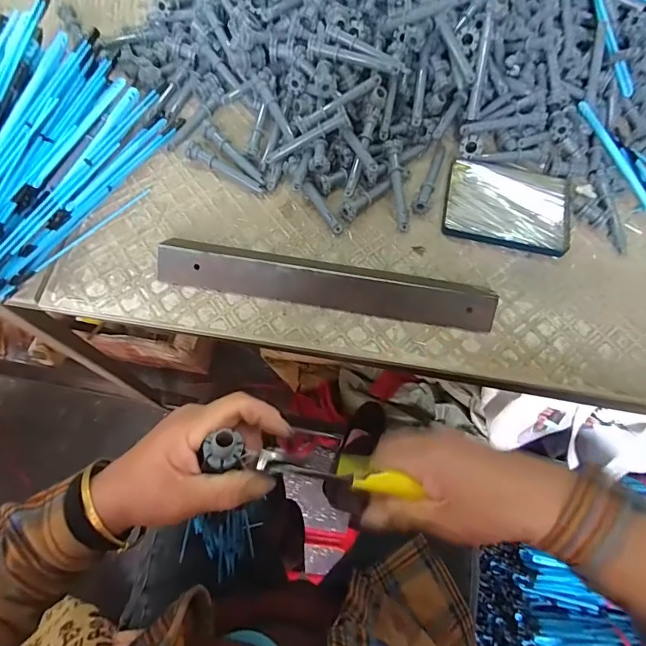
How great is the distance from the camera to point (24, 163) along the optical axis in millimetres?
394

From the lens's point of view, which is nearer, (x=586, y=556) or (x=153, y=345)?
(x=586, y=556)

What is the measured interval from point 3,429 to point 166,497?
103.8 centimetres

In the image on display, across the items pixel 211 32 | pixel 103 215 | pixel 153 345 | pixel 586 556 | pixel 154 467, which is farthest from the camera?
pixel 153 345

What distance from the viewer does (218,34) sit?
48.9cm

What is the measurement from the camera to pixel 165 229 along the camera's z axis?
437 mm

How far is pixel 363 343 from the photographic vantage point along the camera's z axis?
401mm

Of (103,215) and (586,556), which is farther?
(103,215)

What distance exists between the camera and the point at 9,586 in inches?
10.51

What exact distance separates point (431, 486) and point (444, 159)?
1.187ft

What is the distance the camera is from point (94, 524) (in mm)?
277

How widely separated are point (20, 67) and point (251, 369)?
0.815 metres

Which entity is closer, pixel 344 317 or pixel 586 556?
pixel 586 556

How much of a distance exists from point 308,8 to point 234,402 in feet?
1.436

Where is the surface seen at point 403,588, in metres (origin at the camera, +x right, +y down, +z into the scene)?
(0.088, 0.289, 0.471)

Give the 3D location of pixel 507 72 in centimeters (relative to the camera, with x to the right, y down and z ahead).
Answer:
(20.1, -27.3, 47.1)

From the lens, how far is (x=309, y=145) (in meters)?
0.458

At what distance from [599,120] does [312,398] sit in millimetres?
827

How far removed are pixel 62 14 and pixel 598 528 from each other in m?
0.732

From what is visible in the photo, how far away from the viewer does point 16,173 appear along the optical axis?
386mm

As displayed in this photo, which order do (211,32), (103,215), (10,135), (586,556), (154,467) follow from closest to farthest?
(586,556) < (154,467) < (10,135) < (103,215) < (211,32)

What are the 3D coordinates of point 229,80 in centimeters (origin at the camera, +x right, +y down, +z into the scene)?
(-10.9, -28.2, 50.3)

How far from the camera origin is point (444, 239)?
44.6 centimetres
